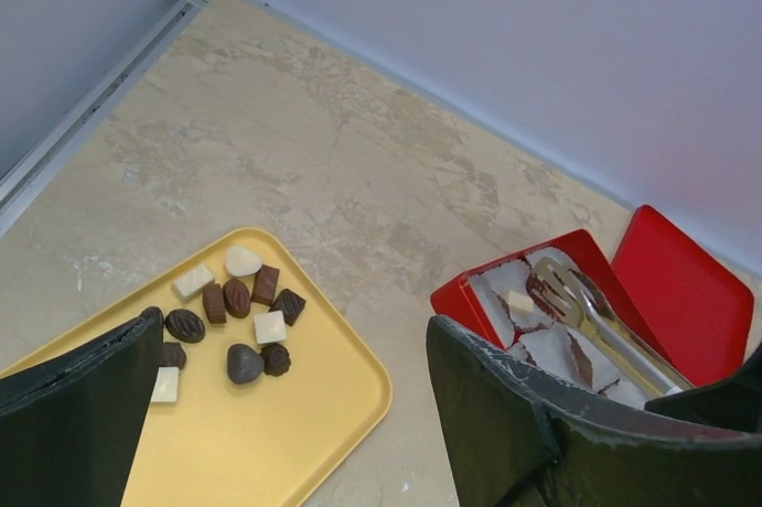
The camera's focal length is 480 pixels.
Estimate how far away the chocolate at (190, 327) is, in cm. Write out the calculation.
Real span ≈ 3.5 cm
Edge pixels: (167, 316), (204, 335)
Apparent span = sqrt((204 - 167)^2 + (335 - 316)^2) = 42 px
Depth = focal length * real span / apparent span = 480 * 3.5 / 42 = 40.0 cm
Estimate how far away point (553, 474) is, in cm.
7.1
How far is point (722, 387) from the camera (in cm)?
27.3
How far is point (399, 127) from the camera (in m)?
0.61
